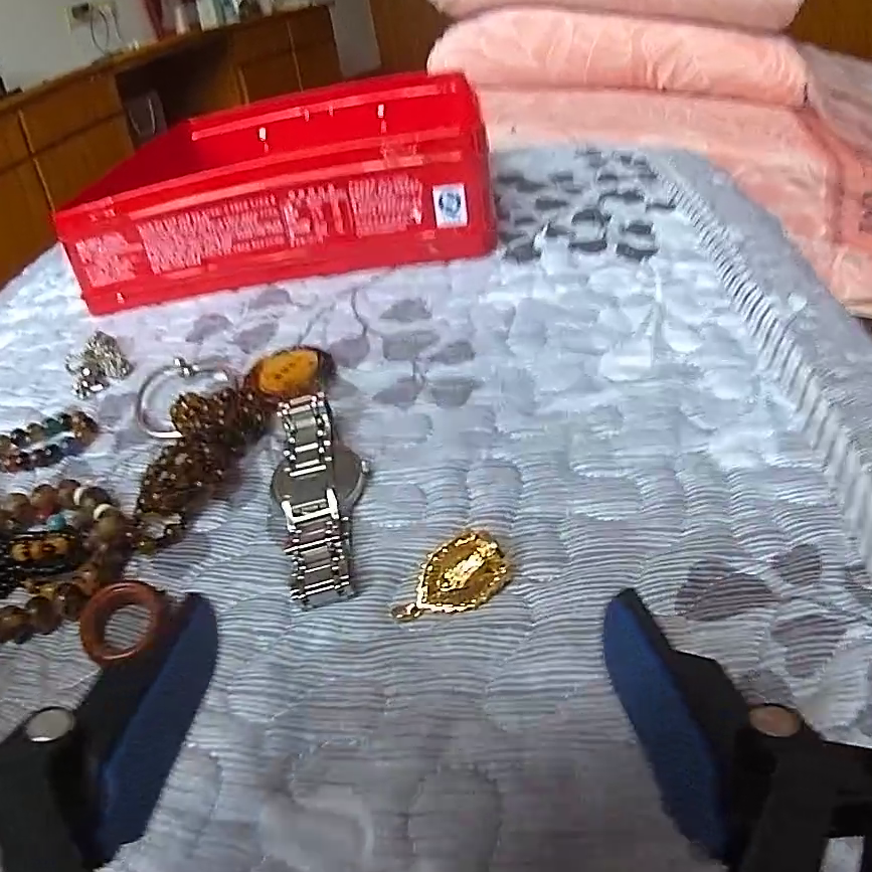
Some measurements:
**Question:** If a line-scan sensor read this frame column by column starting from the right edge, which would it capture first, the gold pendant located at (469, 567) or the metal watch?
**Answer:** the gold pendant

**Question:** Taking error as where the robot ended minus where it should be, in image x increasing rightward: if it should be at the gold pendant but ended at the metal watch, is the error negative or positive?
**Answer:** negative

